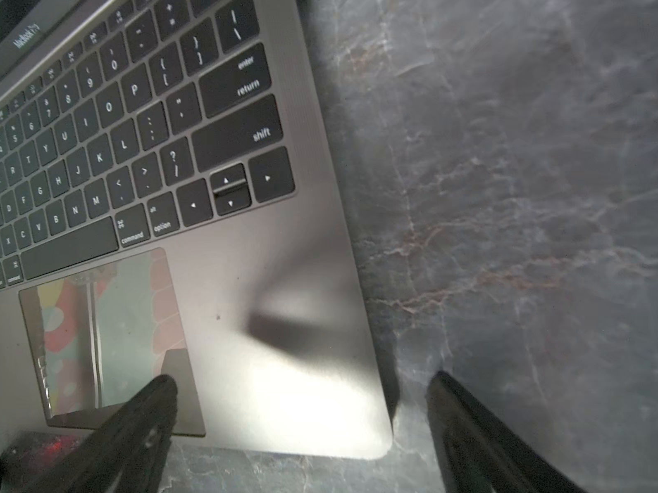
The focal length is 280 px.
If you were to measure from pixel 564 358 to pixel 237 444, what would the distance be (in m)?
0.133

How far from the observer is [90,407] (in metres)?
0.163

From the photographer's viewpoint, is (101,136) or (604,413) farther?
(101,136)

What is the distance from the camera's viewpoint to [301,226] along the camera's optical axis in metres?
0.110

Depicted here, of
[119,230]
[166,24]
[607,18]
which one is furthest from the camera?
[119,230]

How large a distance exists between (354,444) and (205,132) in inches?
5.27

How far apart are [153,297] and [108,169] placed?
0.216ft

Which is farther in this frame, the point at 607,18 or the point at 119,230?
the point at 119,230

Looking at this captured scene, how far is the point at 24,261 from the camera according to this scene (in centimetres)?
16.3

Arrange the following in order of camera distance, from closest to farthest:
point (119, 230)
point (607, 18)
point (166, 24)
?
point (607, 18)
point (166, 24)
point (119, 230)

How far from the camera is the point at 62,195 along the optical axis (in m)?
0.144

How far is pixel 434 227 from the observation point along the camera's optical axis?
10.1cm

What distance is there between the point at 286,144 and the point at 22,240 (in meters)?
0.195

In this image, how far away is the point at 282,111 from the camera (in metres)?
0.106

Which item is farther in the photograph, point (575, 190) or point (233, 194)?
point (233, 194)

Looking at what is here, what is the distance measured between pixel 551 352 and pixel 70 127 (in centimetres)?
23.4

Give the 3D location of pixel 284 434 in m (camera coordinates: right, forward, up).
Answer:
(-0.020, 0.121, -0.076)

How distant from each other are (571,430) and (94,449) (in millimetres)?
134

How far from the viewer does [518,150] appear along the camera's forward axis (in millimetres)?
92

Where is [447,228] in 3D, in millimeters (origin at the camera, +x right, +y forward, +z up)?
(40, 100, 6)

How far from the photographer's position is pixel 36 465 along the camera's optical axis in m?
0.194

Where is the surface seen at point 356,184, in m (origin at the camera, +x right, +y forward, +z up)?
(0.010, 0.106, 0.022)

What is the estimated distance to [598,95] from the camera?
85 mm
